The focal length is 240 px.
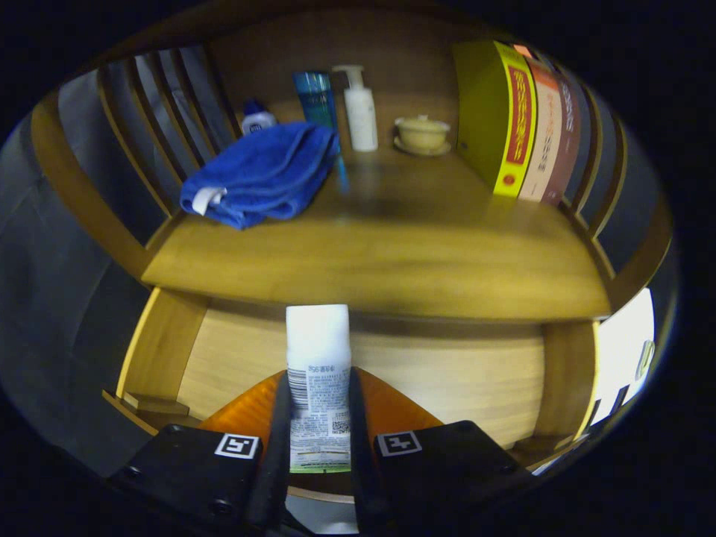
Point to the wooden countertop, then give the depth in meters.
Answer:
(375,260), 0.210 meters

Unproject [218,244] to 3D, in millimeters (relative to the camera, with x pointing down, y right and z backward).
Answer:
(-32, -151, -235)

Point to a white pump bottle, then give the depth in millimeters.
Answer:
[361, 112], 301 millimeters

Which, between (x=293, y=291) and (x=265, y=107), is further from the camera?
(x=265, y=107)

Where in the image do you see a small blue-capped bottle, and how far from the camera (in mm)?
(258, 118), 311 mm

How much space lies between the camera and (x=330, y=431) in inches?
3.88

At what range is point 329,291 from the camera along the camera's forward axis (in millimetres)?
193

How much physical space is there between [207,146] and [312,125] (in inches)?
7.52

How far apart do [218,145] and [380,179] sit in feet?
0.92

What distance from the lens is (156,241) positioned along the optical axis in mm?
233

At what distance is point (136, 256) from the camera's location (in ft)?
0.66

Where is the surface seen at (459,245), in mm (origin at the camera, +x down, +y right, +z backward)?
(-25, 96, -216)

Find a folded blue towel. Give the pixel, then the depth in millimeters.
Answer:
[263,176], 220 millimeters

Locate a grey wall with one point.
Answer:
(39, 297)

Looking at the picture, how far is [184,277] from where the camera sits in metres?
0.21

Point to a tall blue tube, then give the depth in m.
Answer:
(317, 101), 0.273 m

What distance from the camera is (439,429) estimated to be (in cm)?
6.4

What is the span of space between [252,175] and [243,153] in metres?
0.05

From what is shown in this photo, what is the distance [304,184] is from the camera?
235mm

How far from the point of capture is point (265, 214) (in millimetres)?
238

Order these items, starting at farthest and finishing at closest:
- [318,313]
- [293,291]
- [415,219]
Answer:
[415,219]
[293,291]
[318,313]

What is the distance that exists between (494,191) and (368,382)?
0.29 meters

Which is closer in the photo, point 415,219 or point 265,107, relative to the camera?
point 415,219
